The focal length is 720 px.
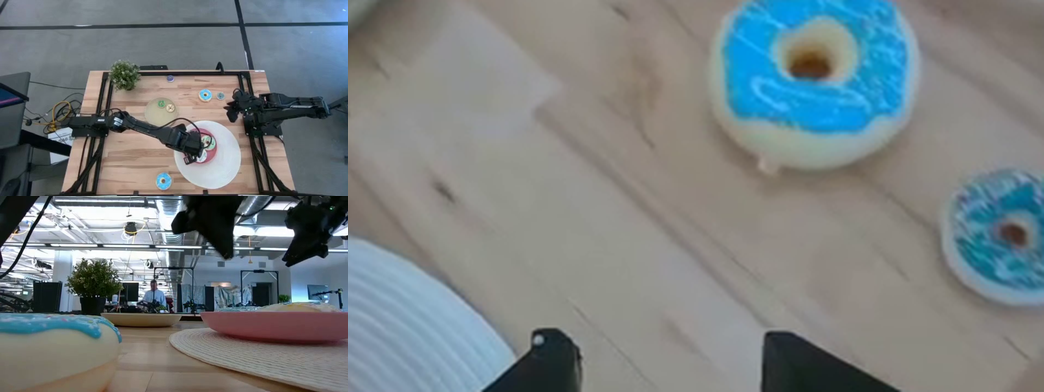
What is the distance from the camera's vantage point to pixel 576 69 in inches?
13.00

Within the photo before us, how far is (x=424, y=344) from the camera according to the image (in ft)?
0.90

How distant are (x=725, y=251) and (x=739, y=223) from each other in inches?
0.52

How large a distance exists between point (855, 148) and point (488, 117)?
16.2 centimetres

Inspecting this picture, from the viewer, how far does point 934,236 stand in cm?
28.3

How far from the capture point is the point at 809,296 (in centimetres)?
27.6

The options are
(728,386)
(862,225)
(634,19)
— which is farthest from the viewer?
(634,19)

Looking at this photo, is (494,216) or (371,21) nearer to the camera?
(494,216)

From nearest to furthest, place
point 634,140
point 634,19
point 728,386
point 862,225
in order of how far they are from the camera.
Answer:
point 728,386
point 862,225
point 634,140
point 634,19

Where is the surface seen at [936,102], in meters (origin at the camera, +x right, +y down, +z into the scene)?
(0.096, -0.037, 0.308)

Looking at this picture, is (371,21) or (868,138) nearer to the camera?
(868,138)

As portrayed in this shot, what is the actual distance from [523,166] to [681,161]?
7.0 centimetres

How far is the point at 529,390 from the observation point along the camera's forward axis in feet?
0.27

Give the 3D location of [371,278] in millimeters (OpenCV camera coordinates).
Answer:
(-139, 35, 289)

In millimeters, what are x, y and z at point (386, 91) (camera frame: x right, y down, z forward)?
(-150, -51, 334)

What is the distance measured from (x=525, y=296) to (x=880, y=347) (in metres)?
0.14

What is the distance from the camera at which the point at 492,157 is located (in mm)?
313

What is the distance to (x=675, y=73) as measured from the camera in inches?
12.77

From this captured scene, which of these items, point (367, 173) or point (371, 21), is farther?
point (371, 21)

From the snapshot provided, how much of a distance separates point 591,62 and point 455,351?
144 mm

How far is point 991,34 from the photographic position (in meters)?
0.32

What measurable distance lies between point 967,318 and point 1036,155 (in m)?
0.07

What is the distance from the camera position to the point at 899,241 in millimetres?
283
